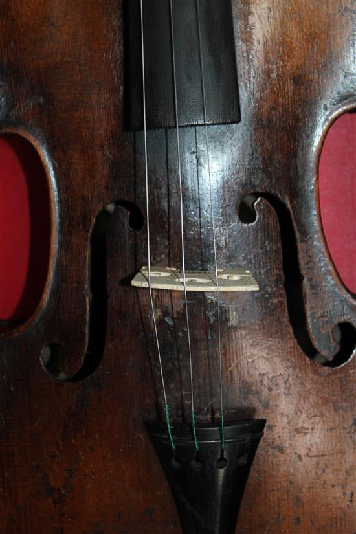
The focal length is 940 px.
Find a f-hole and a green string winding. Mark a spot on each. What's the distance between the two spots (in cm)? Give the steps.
F-hole: pixel (94, 296), depth ~ 34.9 cm
Green string winding: pixel (169, 427), depth ~ 32.4 cm
Gap across the image ~ 5.2 cm
Depth gap = 34.9 - 32.4 = 2.5 cm
Distance = sqrt(gap across the image**2 + depth gap**2) = sqrt(5.2**2 + 2.5**2) = 5.8 cm
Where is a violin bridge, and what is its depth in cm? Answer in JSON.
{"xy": [196, 279], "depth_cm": 32.9}
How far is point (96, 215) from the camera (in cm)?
34.7
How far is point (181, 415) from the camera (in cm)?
33.5
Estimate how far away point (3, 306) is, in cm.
42.4
